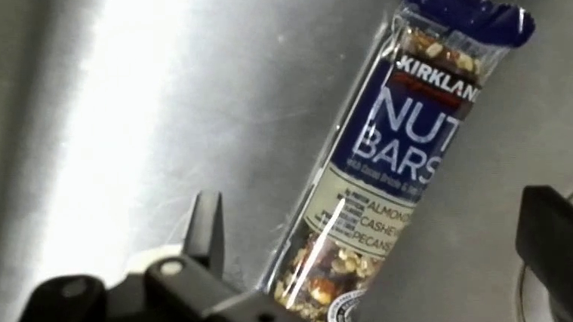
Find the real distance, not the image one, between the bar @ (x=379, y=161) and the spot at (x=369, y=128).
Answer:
11 mm
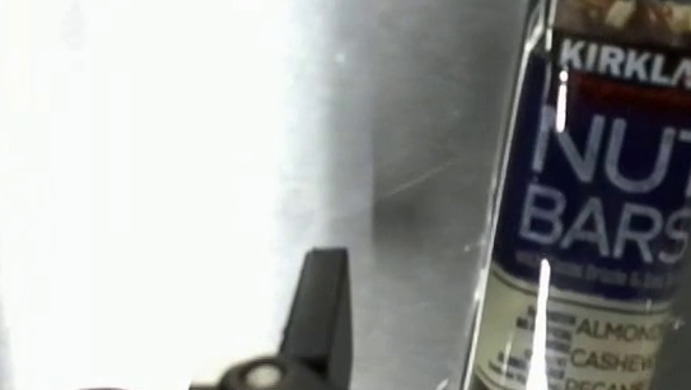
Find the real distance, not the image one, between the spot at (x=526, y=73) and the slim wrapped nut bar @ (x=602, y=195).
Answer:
25 mm
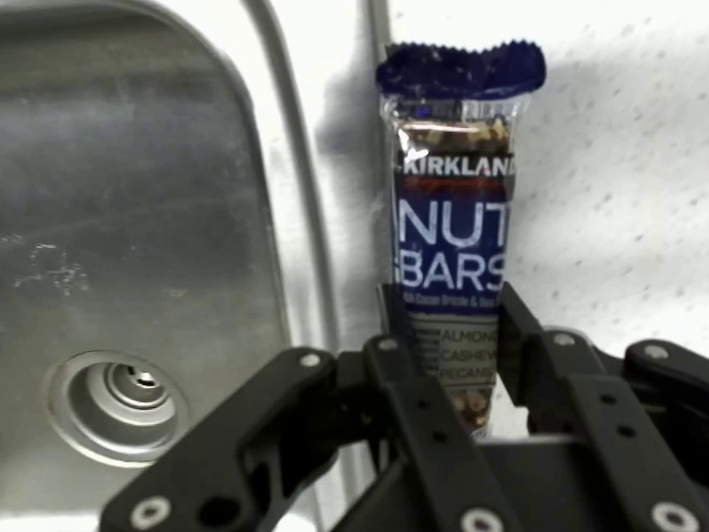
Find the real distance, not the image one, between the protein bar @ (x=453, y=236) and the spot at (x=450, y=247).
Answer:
3 mm
